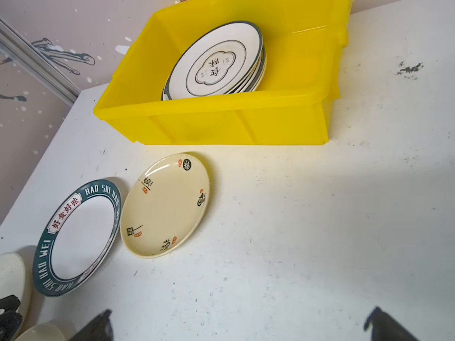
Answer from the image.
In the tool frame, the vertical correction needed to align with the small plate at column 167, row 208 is 4.9 in down.
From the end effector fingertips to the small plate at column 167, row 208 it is 12.1 in.
